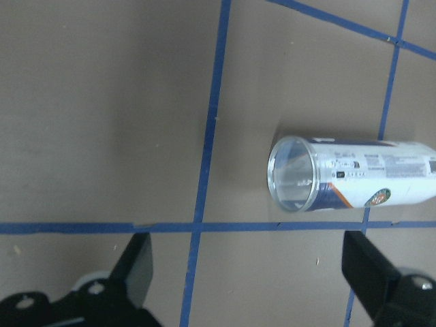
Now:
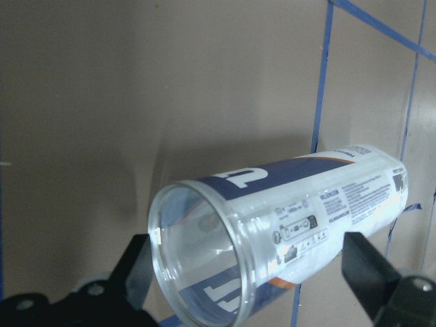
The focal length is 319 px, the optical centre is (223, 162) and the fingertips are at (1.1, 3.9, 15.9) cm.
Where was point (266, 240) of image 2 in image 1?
[328, 164]
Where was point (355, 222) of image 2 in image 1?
[389, 177]
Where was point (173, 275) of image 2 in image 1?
[276, 186]
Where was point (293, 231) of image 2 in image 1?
[343, 165]
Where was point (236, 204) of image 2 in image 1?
[314, 146]
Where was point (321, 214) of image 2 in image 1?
[363, 163]
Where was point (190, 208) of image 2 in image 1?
[292, 154]
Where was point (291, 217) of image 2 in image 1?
[343, 158]
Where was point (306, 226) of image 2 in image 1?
[352, 165]
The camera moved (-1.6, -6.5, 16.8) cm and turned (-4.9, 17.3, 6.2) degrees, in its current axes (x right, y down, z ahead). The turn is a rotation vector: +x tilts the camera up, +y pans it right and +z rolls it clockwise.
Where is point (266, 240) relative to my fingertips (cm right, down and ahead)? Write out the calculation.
Same point in image 1: (328, 164)
Lens distortion: small
Corrected for the turn = (328, 164) rotated by (4.9, -17.3, -6.2) degrees = (227, 131)
Shift in y = 131 - 240 = -109 px
Pixels from centre = 131 - 162 = -31 px
Depth = (focal length * move down - pixels from centre * move ahead) / shift = (319 * (-6.5) - (-31) * 16.8) / (-109) = (-2073.5 - (-520.8)) / (-109) = -1552.7 / (-109) = 14.2 cm
Right of the camera = (x - centre x) * depth / focal length = (266 - 223) * 14.2 / 319 = 1.9 cm
Down from the camera = (y - centre y) * depth / focal length = (240 - 162) * 14.2 / 319 = 3.5 cm
Offset = (right, down, depth) - fingertips = (1.9, 3.5, 14.2) - (1.1, 3.9, 15.9) = (0.8, -0.4, -1.7) cm
Between the fingers? yes
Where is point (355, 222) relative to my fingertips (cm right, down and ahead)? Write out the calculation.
Same point in image 1: (389, 177)
Lens distortion: small
Corrected for the turn = (389, 177) rotated by (4.9, -17.3, -6.2) degrees = (280, 138)
Shift in y = 138 - 222 = -84 px
Pixels from centre = 138 - 162 = -24 px
Depth = (focal length * move down - pixels from centre * move ahead) / shift = (319 * (-6.5) - (-24) * 16.8) / (-84) = (-2073.5 - (-403.2)) / (-84) = -1670.3 / (-84) = 19.9 cm
Right of the camera = (x - centre x) * depth / focal length = (355 - 223) * 19.9 / 319 = 8.2 cm
Down from the camera = (y - centre y) * depth / focal length = (222 - 162) * 19.9 / 319 = 3.7 cm
Offset = (right, down, depth) - fingertips = (8.2, 3.7, 19.9) - (1.1, 3.9, 15.9) = (7.1, -0.2, 4.0) cm
Between the fingers? no
